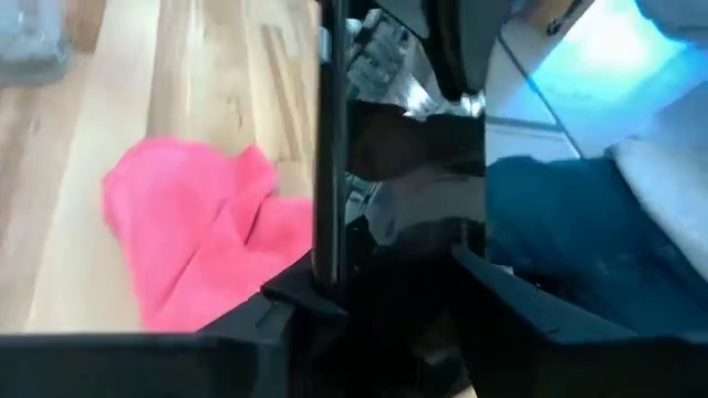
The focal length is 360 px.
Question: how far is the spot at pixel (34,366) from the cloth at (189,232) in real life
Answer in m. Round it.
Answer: around 0.24 metres

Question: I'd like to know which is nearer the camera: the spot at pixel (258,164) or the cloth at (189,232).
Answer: the cloth at (189,232)

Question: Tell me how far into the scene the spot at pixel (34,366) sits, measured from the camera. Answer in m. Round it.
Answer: around 0.03 metres

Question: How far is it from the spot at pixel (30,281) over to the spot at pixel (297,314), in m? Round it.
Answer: around 0.24 metres

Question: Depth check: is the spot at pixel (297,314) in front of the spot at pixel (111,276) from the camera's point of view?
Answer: yes

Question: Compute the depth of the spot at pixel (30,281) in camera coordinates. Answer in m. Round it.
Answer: around 0.21 metres

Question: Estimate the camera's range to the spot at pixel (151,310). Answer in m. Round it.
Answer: around 0.22 metres

